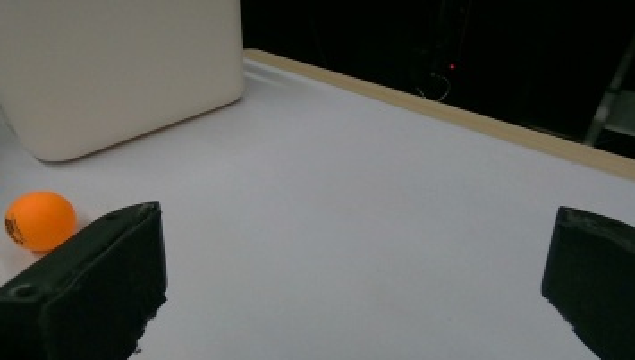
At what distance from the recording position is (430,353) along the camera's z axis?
199 millimetres

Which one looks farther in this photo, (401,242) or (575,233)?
(401,242)

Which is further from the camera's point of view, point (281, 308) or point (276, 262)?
point (276, 262)

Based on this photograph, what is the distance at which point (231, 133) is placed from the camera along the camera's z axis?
41.2cm

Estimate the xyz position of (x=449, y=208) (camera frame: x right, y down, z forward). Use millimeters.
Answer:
(102, 22, 300)

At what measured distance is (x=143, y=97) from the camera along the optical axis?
0.382 metres

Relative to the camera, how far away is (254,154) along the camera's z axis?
14.69 inches

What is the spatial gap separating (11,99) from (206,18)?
18.8 cm

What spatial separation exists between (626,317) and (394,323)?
16.2cm

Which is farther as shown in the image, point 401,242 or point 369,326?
point 401,242

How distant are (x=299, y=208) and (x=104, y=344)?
238mm

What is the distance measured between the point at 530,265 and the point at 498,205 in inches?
2.57

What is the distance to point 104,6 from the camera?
323 millimetres

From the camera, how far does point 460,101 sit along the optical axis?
1706 mm

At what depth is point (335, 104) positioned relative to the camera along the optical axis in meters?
0.474

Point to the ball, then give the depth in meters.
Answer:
[40,221], 0.247 meters

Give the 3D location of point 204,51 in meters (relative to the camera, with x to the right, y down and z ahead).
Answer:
(-0.120, -0.136, 0.412)

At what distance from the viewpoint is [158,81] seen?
1.270 ft
